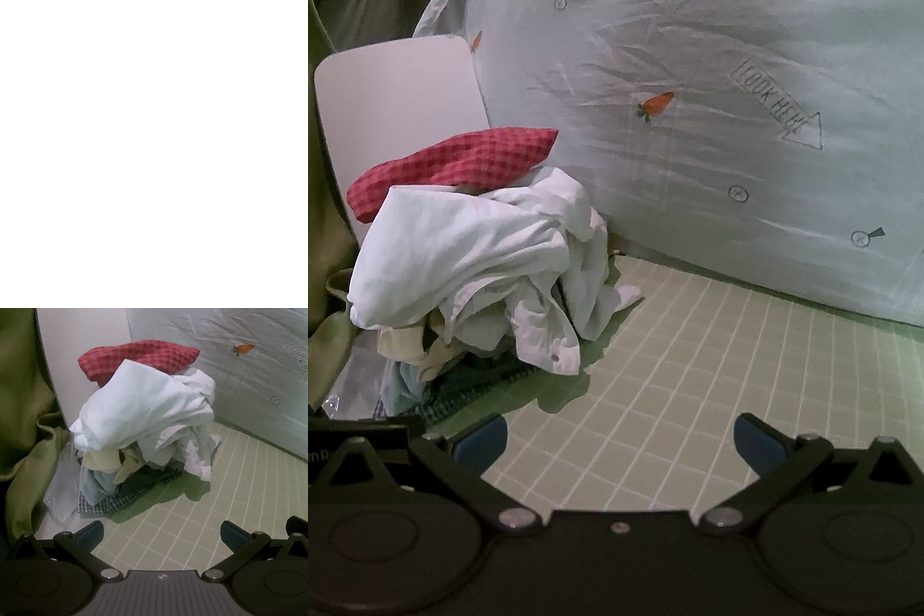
Prompt: How far into the scene is the sheet at (245, 488), counting from the camera (inches)?
Response: The sheet at (245, 488) sits about 15.6 inches away.

Prompt: the surface at (282, 568) vs the surface at (218, 418), which is further away
Response: Probably the surface at (218, 418).

Prompt: Which one's further back, the surface at (238, 540) or the surface at (302, 413)?
Response: The surface at (302, 413) is more distant.

Prompt: Would you say the surface at (225, 423) is behind the surface at (72, 478), depth-wise, from the camera's view? (Y/N)
Response: Y

Prompt: Determine whether the surface at (85, 497) is positioned at a distance of less than 9 inches from the camera. (Y/N)
Response: N

Prompt: Calculate the distance from the surface at (302, 413) to the surface at (238, 540). (in inches)
Response: My estimate is 21.1 inches.

